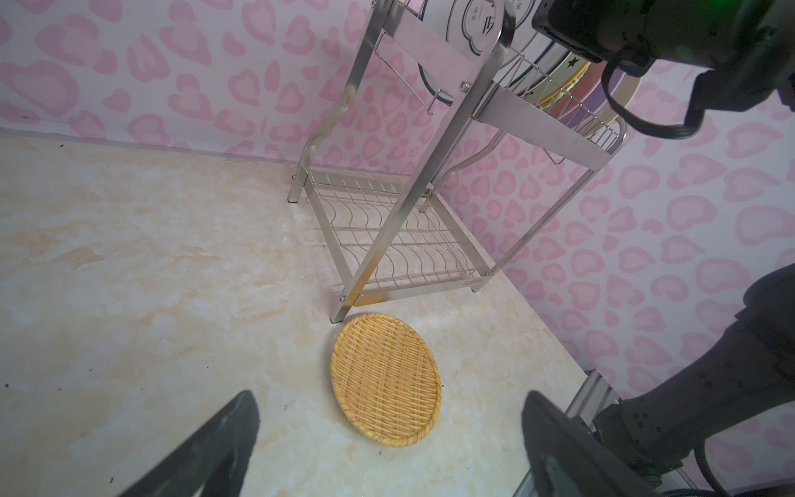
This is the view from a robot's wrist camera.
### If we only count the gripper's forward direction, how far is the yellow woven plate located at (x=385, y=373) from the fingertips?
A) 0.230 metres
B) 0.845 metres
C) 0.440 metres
A)

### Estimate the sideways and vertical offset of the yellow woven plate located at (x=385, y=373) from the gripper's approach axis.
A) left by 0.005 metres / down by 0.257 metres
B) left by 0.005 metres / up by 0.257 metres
A)

